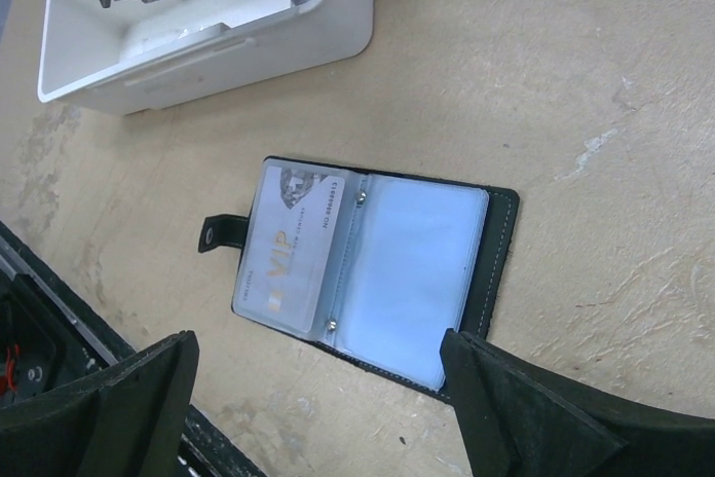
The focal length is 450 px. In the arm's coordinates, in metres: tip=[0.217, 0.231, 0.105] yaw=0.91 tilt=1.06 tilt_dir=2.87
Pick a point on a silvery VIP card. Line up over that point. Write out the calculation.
Silvery VIP card: at (289, 259)
Spot straight below the gripper: (420, 316)
Error right in the picture ≈ -0.072 m
Error up in the picture ≈ 0.031 m
Picture right, in the arm's axes = (cos(yaw), sin(yaw)) = (cos(0.91), sin(0.91)) = (0.614, 0.790)
Picture up, in the arm's axes = (-sin(yaw), cos(yaw)) = (-0.790, 0.614)
Move = error right × picture right + error up × picture up = -0.072 × (0.614, 0.790) + 0.031 × (-0.790, 0.614) = (-0.069, -0.038) m
Goal = tip + move = (0.217, 0.231) + (-0.069, -0.038) = (0.148, 0.193) m
Length of the move = √((-0.069)² + (-0.038)²) = 0.079 m
Already lined up (within 0.02 m)? 0.079 ≥ 0.02, so no
